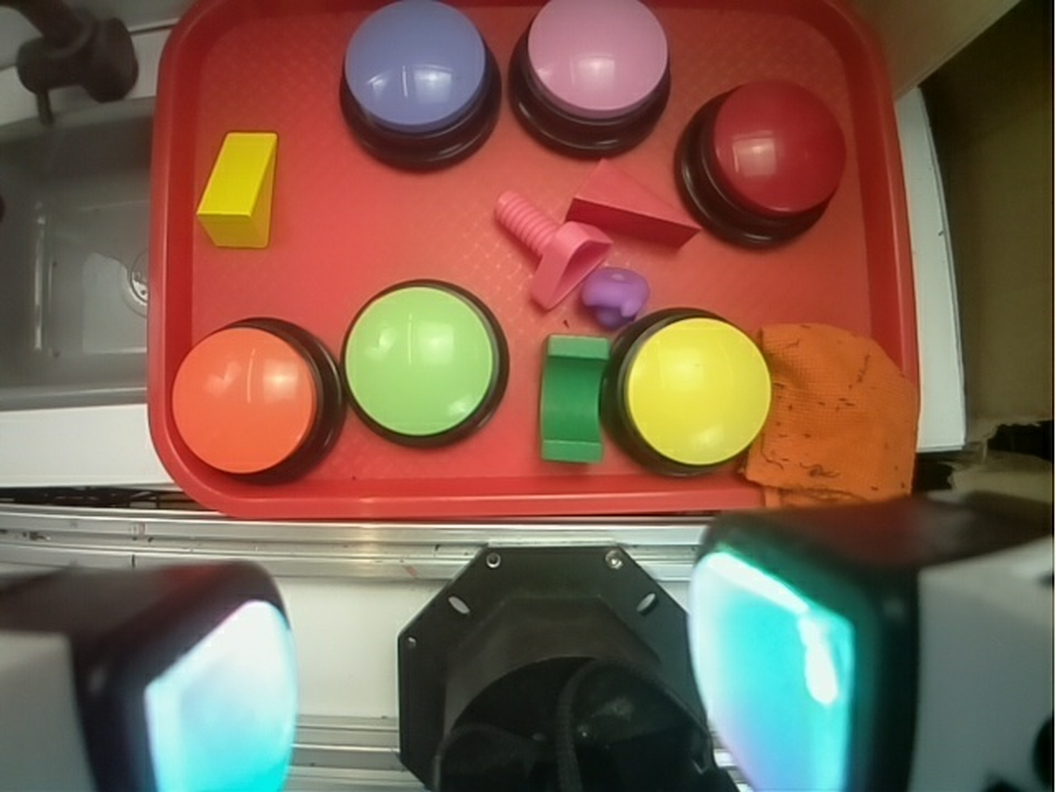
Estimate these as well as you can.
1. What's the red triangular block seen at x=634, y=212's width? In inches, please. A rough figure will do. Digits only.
1
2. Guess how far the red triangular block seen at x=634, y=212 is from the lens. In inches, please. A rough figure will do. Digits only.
10
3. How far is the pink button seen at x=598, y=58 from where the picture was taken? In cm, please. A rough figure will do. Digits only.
26
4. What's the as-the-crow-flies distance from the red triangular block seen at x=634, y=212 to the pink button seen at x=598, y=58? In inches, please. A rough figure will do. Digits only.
3
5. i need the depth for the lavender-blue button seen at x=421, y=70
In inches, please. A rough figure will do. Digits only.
10
